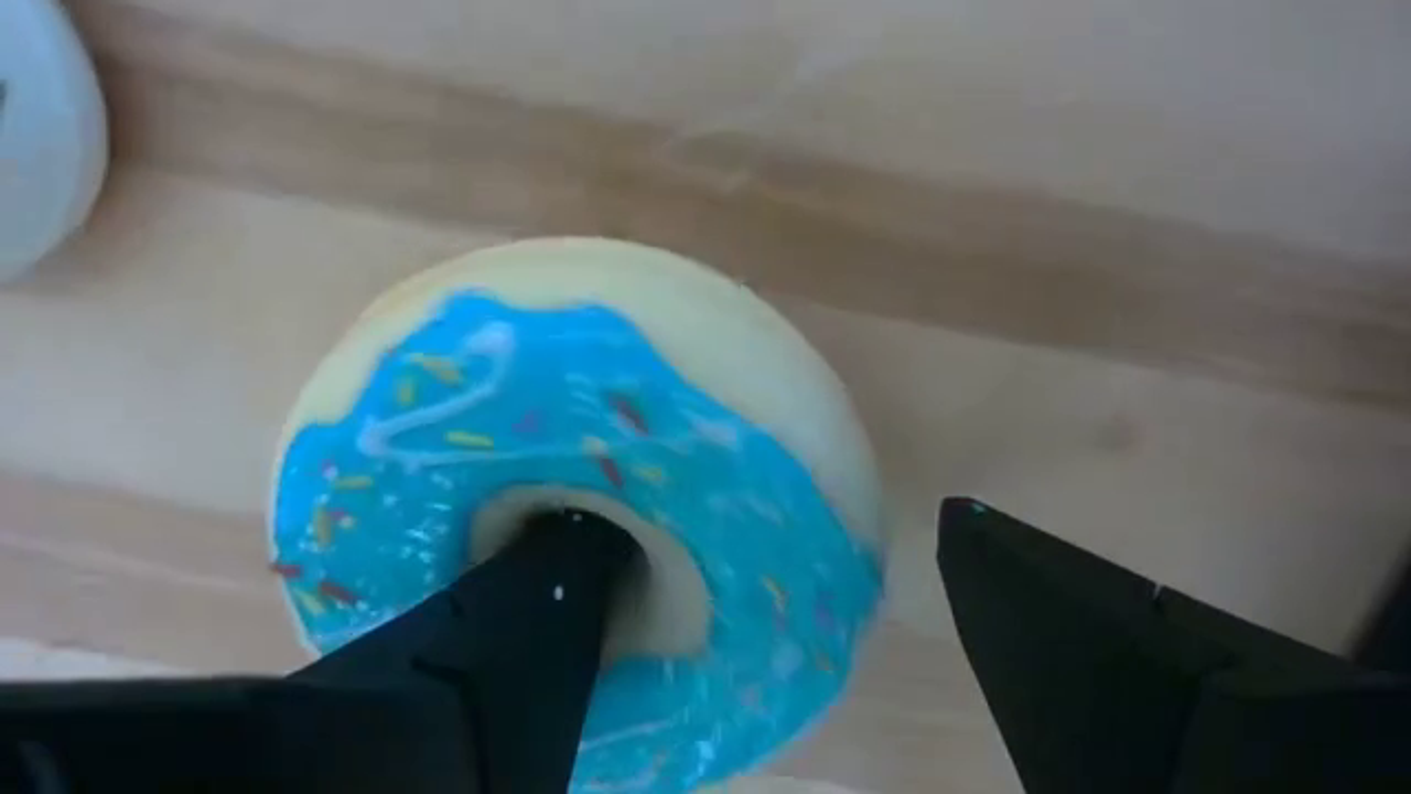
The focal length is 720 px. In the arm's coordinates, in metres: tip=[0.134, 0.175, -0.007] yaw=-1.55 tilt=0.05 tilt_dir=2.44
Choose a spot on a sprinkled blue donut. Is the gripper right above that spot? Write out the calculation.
Sprinkled blue donut: at (516, 398)
Where the gripper would land: (772, 525)
Gap right in the image ~ -0.031 m
Gap up in the image ~ 0.029 m
Image right, in the arm's axes = (cos(yaw), sin(yaw)) = (cos(-1.55), sin(-1.55)) = (0.021, -1.000)
Image up, in the arm's axes = (-sin(yaw), cos(yaw)) = (1.000, 0.021)
Move = gap right * image right + gap up * image up = -0.031 * (0.021, -1.000) + 0.029 * (1.000, 0.021) = (0.028, 0.032) m
Goal = tip + move = (0.134, 0.175) + (0.028, 0.032) = (0.162, 0.207) m
Length of the move = sqrt(0.028**2 + 0.032**2) = 0.043 m
Lined up (within 0.02 m)? 0.043 >= 0.02, so no
